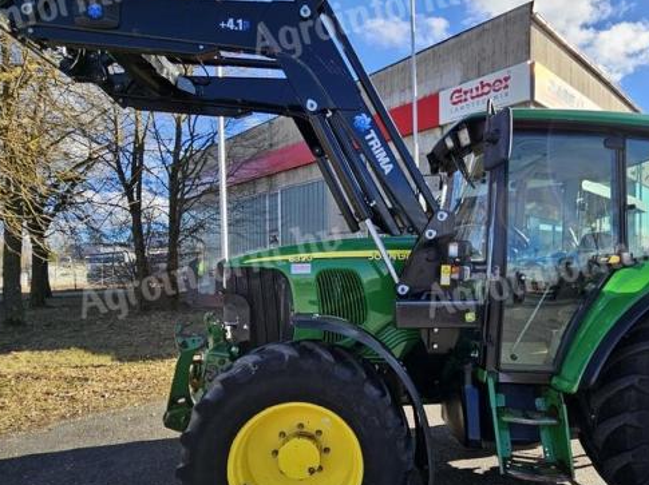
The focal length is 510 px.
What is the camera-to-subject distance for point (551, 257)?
300 cm

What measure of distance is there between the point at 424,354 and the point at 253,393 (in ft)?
4.25

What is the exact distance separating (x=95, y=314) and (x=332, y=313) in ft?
46.6

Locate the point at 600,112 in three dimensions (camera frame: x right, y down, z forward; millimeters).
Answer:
(1644, -772, 2909)

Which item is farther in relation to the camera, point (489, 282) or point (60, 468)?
point (60, 468)

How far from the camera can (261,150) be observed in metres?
17.7

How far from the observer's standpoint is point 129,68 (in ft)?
11.0

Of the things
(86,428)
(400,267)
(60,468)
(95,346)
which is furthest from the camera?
(95,346)

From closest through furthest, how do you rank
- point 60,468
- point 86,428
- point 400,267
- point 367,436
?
point 367,436, point 400,267, point 60,468, point 86,428

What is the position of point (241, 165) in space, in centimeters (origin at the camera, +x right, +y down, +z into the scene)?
(-252, -242, 1675)

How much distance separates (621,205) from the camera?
9.82 feet

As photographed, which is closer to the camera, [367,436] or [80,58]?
[367,436]

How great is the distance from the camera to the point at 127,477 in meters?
3.96

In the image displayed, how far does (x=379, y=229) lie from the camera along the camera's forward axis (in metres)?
3.33

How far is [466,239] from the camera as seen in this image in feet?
10.3

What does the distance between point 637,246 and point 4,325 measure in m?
14.8

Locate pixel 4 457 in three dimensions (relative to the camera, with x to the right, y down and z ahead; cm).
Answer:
(-270, 185, 462)

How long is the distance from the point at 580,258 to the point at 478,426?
1.21 meters

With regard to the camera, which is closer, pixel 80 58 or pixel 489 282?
pixel 489 282

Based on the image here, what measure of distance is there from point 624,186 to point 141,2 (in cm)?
305

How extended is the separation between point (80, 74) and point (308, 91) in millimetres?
1469

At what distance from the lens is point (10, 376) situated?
24.2ft

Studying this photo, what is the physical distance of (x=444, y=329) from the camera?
115 inches
